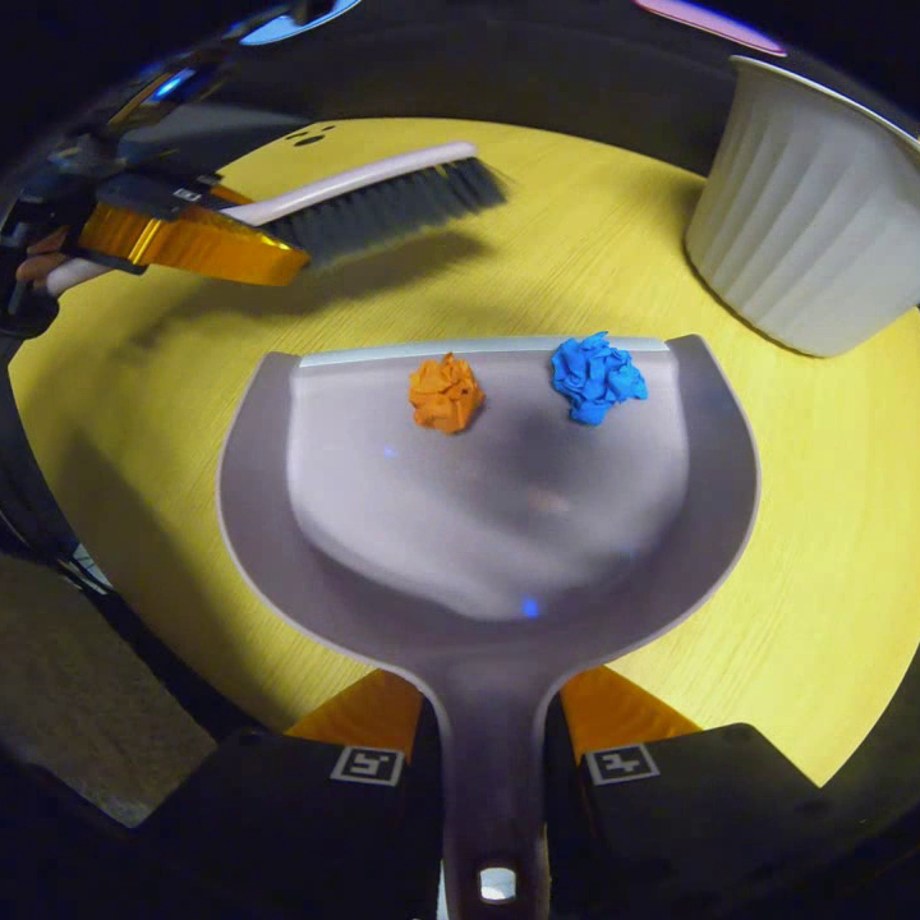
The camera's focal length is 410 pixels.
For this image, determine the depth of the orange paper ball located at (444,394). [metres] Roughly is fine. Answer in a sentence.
The orange paper ball located at (444,394) sits 0.17 metres from the camera.
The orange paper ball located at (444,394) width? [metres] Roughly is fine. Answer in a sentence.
Measured across, the orange paper ball located at (444,394) comes to 0.03 metres.
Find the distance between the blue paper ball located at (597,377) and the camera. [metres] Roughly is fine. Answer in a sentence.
Seen from the camera, the blue paper ball located at (597,377) lies at a depth of 0.17 metres.
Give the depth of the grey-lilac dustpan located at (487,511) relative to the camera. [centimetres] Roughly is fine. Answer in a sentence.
From the lens, the grey-lilac dustpan located at (487,511) is about 17 centimetres away.
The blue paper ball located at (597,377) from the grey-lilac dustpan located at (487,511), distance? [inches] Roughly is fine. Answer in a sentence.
The 3D distance between the blue paper ball located at (597,377) and the grey-lilac dustpan located at (487,511) comes to 3 inches.
